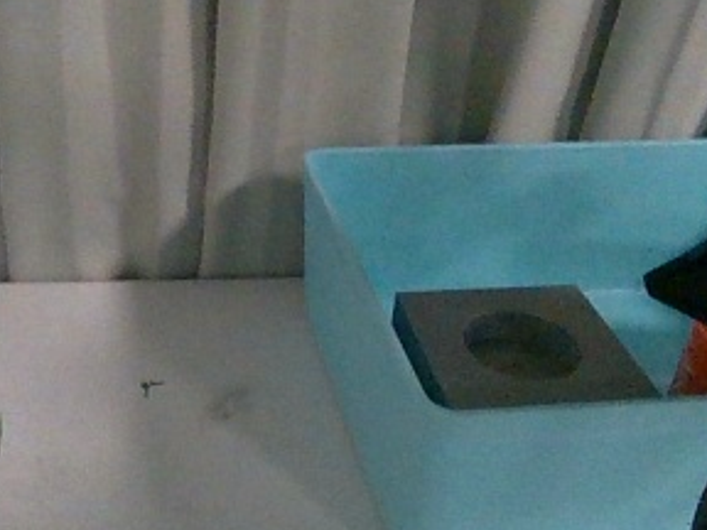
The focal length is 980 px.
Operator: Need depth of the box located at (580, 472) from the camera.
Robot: 39.3 centimetres
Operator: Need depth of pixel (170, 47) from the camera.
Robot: 53.0 centimetres
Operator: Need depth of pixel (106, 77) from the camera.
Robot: 52.7 centimetres
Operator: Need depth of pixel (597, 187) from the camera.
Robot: 61.9 centimetres
